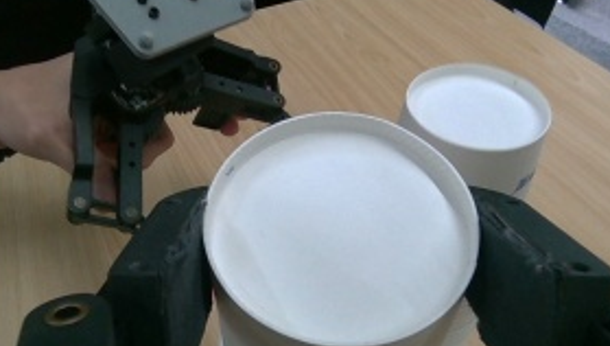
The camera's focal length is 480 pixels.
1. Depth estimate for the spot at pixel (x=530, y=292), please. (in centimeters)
7.3 cm
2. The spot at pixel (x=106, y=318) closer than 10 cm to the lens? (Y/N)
Y
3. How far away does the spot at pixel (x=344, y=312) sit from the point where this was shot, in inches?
3.0 in
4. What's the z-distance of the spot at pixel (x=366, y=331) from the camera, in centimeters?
7.3 cm
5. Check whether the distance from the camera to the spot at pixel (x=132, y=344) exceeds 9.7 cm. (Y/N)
N
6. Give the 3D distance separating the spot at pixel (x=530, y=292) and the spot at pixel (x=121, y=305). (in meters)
0.061 m
